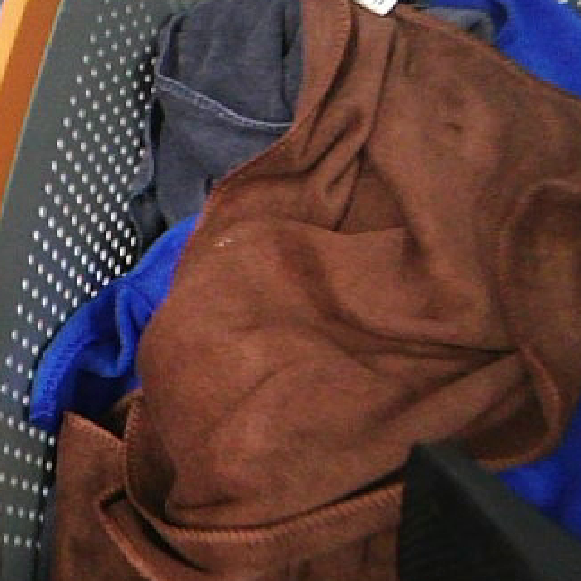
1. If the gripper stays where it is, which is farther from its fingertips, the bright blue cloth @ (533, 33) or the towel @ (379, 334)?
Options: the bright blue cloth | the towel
the bright blue cloth
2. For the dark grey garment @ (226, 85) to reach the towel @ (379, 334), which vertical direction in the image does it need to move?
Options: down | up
down
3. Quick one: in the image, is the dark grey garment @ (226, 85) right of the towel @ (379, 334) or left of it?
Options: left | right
left
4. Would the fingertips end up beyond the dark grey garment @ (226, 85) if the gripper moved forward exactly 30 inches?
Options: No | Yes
Yes
